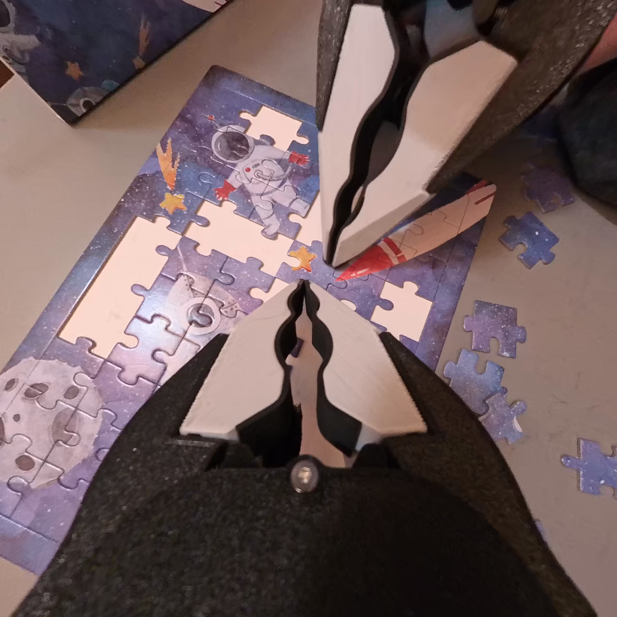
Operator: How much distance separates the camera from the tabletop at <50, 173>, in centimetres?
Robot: 16.0cm
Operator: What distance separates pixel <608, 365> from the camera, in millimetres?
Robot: 157mm
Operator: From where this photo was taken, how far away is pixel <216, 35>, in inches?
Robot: 7.4in
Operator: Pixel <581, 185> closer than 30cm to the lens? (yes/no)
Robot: yes
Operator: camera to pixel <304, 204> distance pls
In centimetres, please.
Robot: 16.6cm
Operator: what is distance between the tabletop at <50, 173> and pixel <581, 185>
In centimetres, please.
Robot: 34.7cm
